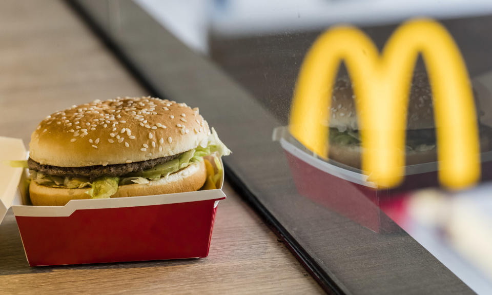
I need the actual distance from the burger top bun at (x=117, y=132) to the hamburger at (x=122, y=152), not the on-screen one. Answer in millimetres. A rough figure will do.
~12 millimeters
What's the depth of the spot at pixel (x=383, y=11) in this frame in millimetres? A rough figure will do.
It's about 392 millimeters away.
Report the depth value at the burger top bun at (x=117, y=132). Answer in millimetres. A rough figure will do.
Maybe 442 millimeters.
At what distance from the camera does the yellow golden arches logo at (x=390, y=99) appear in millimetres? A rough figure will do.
Close to 420 millimeters.
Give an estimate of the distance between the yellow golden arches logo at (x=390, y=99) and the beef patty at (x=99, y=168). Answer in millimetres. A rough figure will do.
164 millimeters or so.
